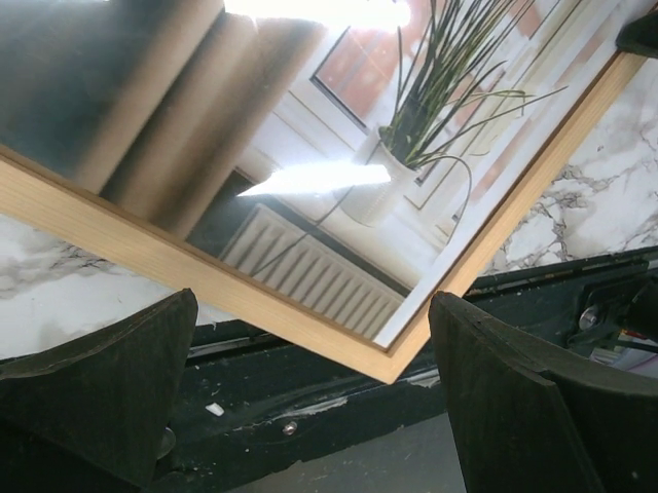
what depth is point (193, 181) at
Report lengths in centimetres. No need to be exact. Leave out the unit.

21

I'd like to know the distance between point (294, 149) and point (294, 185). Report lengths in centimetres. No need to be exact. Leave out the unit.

2

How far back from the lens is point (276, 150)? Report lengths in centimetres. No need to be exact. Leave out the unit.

22

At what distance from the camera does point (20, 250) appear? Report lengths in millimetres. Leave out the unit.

190

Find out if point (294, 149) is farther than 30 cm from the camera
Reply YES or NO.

NO

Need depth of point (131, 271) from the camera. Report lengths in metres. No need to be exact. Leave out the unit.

0.22

